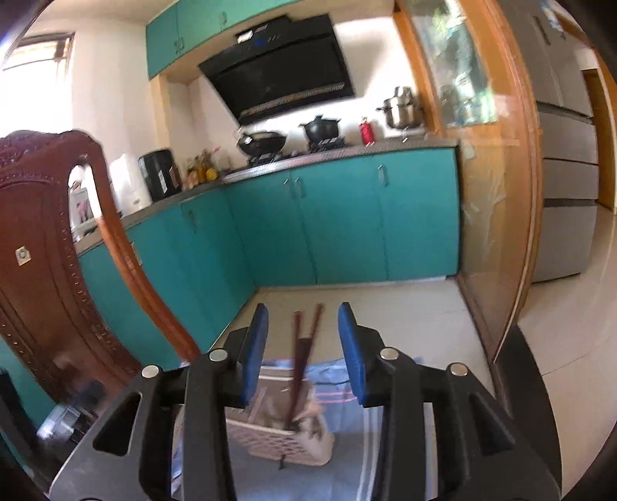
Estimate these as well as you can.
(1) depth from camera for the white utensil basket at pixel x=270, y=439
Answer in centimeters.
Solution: 21.2 centimeters.
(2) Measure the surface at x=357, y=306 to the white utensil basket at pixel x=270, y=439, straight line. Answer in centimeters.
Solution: 107.4 centimeters.
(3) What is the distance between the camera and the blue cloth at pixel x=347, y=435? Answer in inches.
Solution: 10.9 inches.
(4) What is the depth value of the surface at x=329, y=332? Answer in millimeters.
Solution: 1097 millimeters.
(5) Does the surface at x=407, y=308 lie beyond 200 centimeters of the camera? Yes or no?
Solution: No.
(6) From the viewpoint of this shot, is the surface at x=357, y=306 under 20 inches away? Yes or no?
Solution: No.
